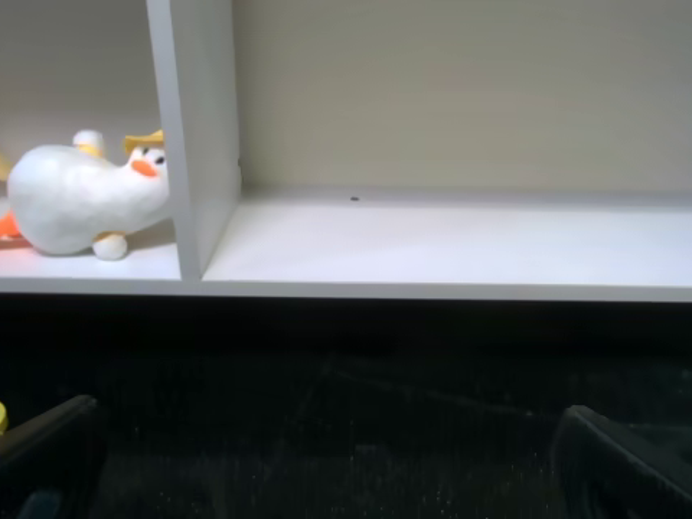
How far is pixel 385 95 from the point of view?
0.45 m

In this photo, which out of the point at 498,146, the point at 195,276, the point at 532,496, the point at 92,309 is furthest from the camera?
the point at 498,146

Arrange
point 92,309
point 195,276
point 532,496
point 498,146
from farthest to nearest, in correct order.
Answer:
point 498,146, point 92,309, point 195,276, point 532,496

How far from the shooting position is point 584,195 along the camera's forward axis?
18.93 inches

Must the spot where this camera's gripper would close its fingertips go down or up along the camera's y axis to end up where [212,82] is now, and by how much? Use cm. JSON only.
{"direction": "up", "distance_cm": 16.6}

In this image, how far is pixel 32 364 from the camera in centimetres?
33.8

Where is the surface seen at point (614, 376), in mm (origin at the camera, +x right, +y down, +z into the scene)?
(201, 88, 354)

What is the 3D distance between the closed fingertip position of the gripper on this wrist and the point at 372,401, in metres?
0.25

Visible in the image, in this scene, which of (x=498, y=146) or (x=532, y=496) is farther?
(x=498, y=146)

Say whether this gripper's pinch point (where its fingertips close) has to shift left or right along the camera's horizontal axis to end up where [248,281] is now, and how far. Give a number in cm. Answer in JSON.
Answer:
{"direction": "left", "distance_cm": 6.5}

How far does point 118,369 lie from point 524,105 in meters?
0.42

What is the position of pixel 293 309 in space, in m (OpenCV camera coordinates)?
(-0.047, 0.045, 0.421)

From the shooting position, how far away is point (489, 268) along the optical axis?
0.34 meters

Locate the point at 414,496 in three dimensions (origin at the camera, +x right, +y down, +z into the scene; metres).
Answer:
(0.040, 0.138, 0.273)

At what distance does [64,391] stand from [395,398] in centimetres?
23.5

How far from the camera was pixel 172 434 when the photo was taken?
302 millimetres

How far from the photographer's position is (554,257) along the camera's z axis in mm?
360

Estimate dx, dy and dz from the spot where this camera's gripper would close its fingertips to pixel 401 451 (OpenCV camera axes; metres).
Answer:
(0.037, 0.092, 0.201)

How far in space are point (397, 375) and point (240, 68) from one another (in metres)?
0.31

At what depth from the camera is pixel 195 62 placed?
0.31 metres

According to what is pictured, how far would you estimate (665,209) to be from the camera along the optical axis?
17.68 inches

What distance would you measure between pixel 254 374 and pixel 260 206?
16.1 cm

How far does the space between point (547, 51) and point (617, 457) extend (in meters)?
0.45

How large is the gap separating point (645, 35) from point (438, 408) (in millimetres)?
382

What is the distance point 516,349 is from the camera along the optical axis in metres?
0.38

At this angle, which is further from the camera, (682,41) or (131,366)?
(682,41)
